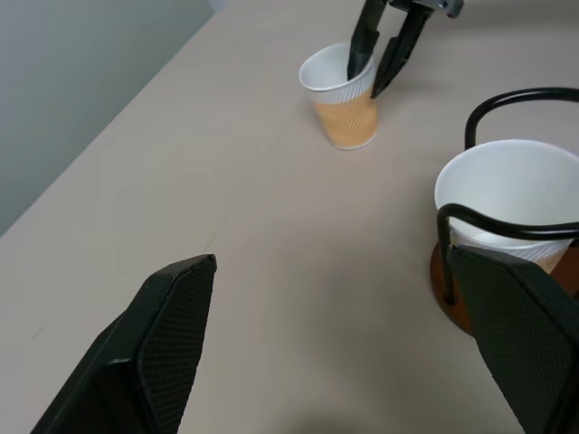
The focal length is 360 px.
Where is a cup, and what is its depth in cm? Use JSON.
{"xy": [345, 106], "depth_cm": 33.2}
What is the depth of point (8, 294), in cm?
44.8
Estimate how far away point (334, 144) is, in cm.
38.2
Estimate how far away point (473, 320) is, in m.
0.094
